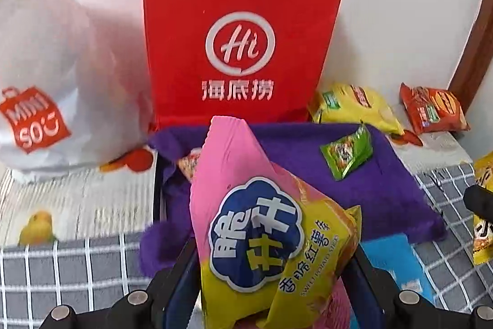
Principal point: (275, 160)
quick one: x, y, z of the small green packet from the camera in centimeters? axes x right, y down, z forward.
(10.1, -2.4, 38.7)
